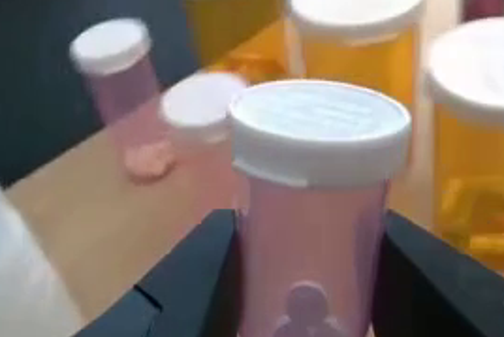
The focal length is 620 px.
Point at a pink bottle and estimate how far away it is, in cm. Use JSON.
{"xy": [108, 49], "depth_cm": 22.4}
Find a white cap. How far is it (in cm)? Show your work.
Pixel: (322, 132)
Edges: (232, 133), (409, 133)
Size in pixels = 409 − 232 = 177 px
Physical size ≈ 2.4 cm
Distance = focal length × physical size ÷ size in pixels = 620 × 2.4 ÷ 177 = 8.4 cm
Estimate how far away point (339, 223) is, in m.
0.088
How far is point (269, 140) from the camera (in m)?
0.084
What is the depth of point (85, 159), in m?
0.281
